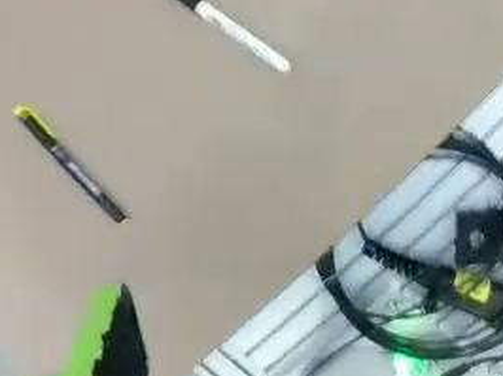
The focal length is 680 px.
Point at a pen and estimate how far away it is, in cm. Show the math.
Pixel: (25, 114)
Opposite edges: (20, 107), (121, 222)
Span in the image = sqrt((121 - 20)**2 + (222 - 107)**2) = 153 px
Actual span ~ 13.2 cm
Depth = focal length * actual span / span in the image = 680 * 13.2 / 153 = 58.7 cm
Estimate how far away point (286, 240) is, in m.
0.562
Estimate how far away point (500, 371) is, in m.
0.703
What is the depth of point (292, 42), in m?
0.539
